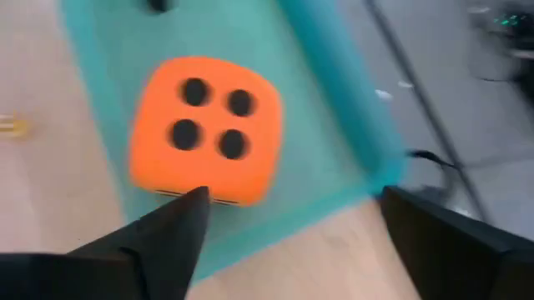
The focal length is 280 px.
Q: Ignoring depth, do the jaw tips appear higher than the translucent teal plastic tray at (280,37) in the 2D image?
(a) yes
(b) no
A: b
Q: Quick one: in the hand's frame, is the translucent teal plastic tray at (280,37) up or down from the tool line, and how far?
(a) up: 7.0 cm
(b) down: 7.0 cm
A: a
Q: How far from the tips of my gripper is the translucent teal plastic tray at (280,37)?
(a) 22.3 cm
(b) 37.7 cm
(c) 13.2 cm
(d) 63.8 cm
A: a
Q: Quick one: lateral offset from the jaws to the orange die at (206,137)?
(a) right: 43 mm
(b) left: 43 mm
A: b
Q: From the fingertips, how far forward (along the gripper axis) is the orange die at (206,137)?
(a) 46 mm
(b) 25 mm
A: a
